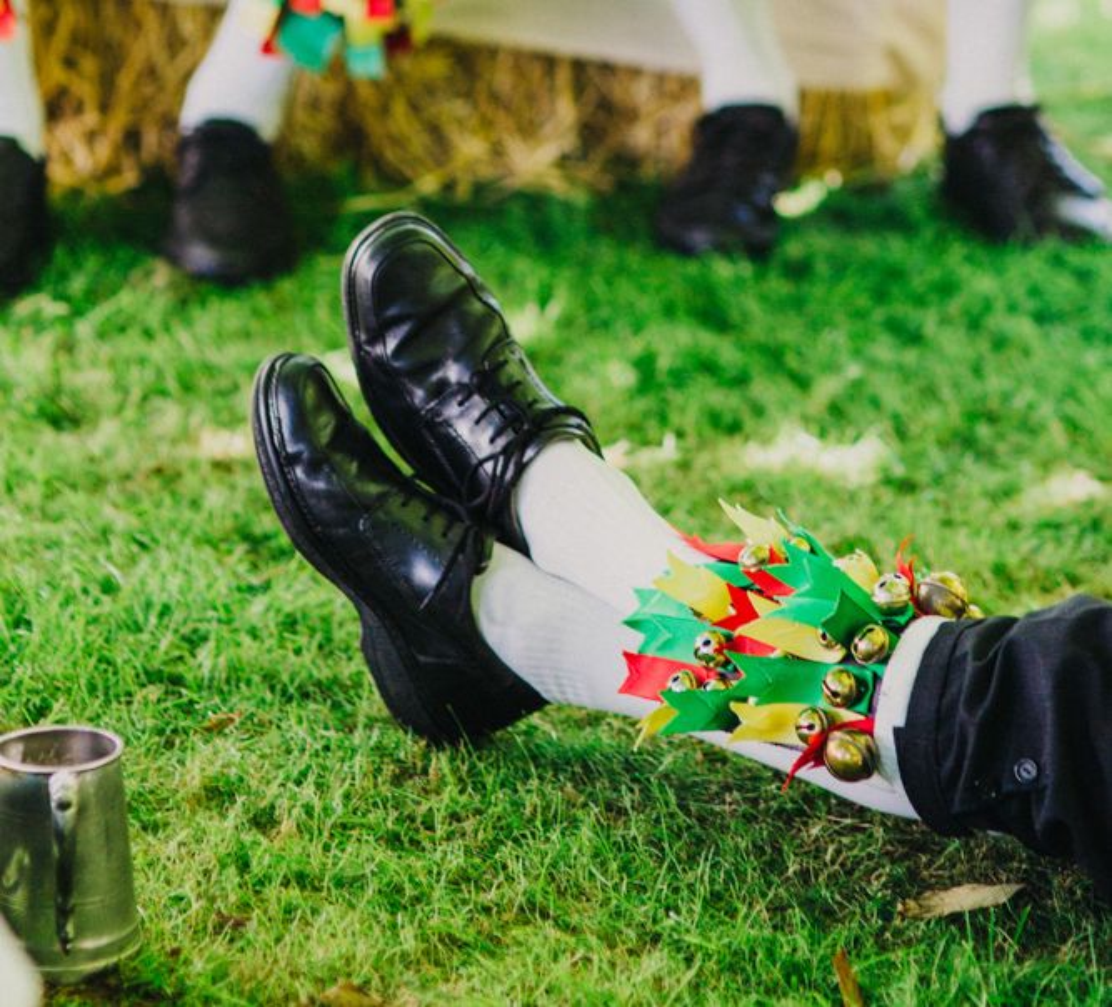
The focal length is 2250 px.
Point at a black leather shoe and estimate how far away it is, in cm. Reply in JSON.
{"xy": [382, 557], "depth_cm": 146.3}
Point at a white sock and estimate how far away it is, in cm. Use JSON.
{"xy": [596, 666], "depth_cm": 143.0}
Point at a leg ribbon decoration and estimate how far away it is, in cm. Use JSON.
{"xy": [777, 642], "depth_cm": 131.1}
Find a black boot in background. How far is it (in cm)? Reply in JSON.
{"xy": [229, 207], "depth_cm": 227.0}
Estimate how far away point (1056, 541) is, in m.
1.839
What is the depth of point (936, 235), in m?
2.636
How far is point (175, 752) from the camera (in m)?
1.455
